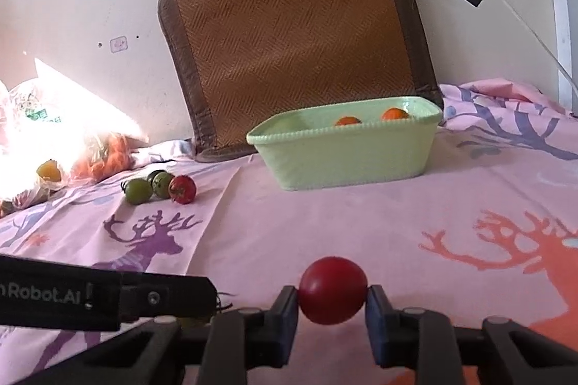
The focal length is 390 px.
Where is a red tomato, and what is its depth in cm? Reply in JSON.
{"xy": [332, 297], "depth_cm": 13.6}
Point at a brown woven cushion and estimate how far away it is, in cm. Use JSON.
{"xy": [287, 28], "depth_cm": 53.4}
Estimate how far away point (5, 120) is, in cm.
45.6
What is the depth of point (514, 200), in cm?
25.8
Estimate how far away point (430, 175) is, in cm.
32.5
